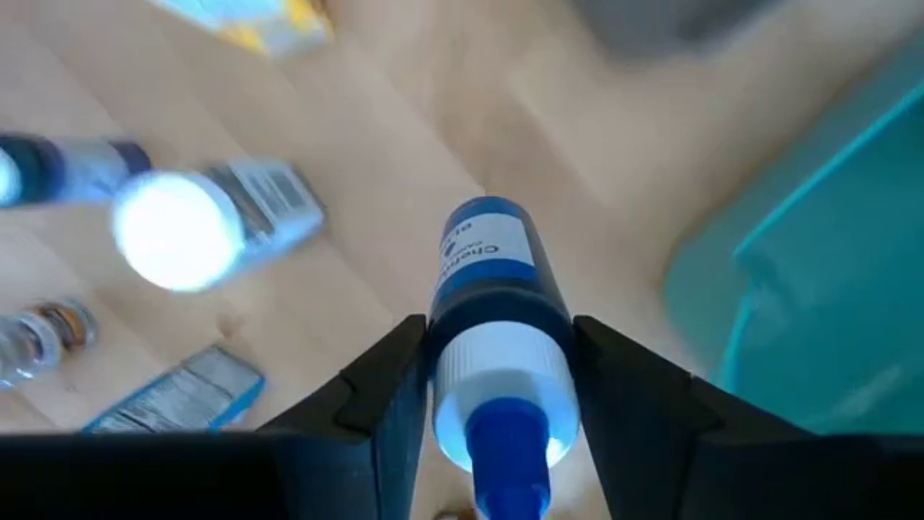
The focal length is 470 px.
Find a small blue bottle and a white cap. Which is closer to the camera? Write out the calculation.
Small blue bottle: pixel (506, 402), depth ≈ 7.9 cm
White cap: pixel (178, 226), depth ≈ 17.0 cm
Depths: 7.9 < 17.0
Closer: small blue bottle
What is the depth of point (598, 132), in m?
0.26
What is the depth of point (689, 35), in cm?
24.7
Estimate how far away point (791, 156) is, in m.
0.26
